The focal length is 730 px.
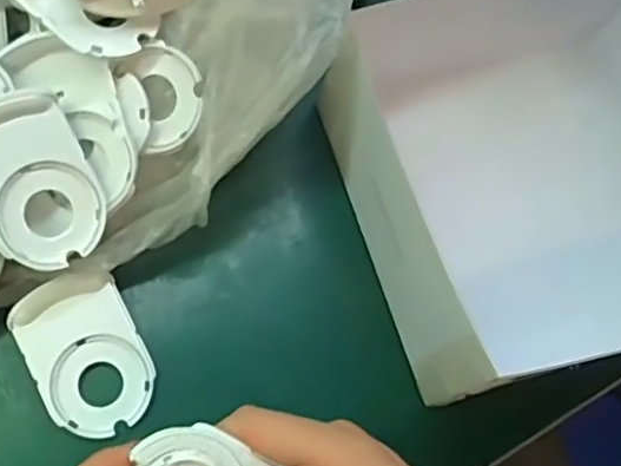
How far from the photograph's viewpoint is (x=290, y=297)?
0.42 metres

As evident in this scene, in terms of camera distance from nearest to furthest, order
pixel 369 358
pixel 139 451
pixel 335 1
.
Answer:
pixel 139 451, pixel 335 1, pixel 369 358

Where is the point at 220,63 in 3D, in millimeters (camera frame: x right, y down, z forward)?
(-44, -82, 348)

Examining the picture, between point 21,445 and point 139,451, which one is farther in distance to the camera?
point 21,445

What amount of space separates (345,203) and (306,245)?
3.9cm

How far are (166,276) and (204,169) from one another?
0.268ft

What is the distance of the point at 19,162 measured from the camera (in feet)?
1.09

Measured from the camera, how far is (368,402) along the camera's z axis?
1.355 feet

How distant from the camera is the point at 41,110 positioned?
1.101 feet

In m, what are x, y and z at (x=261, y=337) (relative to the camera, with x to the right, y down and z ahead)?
(-0.029, 0.059, 0.408)

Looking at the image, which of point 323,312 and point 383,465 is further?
point 323,312

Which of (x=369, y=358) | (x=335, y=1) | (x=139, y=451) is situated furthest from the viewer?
(x=369, y=358)

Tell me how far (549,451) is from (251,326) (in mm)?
342

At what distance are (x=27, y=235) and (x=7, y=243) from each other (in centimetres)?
1.1

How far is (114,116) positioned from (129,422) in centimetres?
15.9

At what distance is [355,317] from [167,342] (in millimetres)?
109

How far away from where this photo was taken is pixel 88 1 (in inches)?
12.98

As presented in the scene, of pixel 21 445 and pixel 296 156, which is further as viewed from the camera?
pixel 296 156

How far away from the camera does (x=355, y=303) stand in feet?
1.40

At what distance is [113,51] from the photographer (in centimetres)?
34.4

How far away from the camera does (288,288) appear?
42.0 centimetres

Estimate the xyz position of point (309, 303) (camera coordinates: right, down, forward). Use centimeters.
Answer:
(-0.2, 4.1, 42.0)

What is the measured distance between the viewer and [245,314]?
0.41 metres
